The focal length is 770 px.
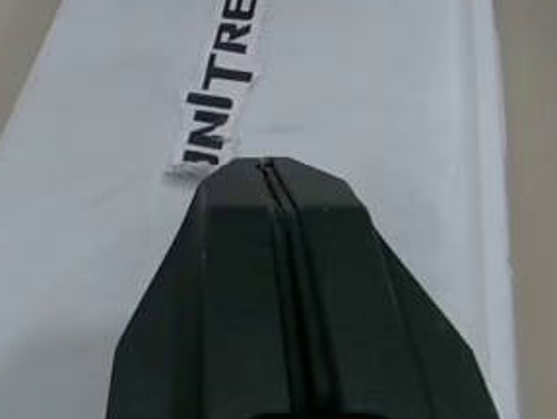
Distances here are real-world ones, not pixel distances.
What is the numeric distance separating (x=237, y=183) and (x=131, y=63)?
0.061 m

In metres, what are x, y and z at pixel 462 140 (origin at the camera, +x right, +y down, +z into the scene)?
(0.027, -0.010, 0.113)

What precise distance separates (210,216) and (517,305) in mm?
59

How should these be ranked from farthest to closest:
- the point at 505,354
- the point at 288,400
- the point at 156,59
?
the point at 156,59 → the point at 505,354 → the point at 288,400

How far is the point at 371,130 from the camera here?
0.374ft

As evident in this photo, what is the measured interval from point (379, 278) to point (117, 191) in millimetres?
59

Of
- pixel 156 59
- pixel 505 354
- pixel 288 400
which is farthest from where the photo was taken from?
pixel 156 59

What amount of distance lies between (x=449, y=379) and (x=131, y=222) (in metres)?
0.060

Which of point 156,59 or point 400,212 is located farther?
point 156,59

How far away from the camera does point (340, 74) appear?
0.121 meters

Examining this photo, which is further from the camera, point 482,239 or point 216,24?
point 216,24

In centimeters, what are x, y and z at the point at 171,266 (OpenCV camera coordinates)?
(-1.1, 0.6, 7.6)

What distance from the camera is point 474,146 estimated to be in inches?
4.50

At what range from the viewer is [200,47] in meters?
0.131

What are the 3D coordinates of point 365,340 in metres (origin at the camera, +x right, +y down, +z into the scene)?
(0.007, 0.011, 0.064)

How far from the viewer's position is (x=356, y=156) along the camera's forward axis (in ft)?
0.367

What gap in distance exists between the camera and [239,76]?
0.408 feet

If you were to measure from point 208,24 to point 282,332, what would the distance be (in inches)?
3.26

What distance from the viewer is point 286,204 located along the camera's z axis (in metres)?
0.076

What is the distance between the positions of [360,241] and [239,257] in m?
0.011

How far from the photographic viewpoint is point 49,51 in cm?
14.4

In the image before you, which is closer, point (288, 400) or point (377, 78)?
point (288, 400)

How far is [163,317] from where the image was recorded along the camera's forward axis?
0.069 metres
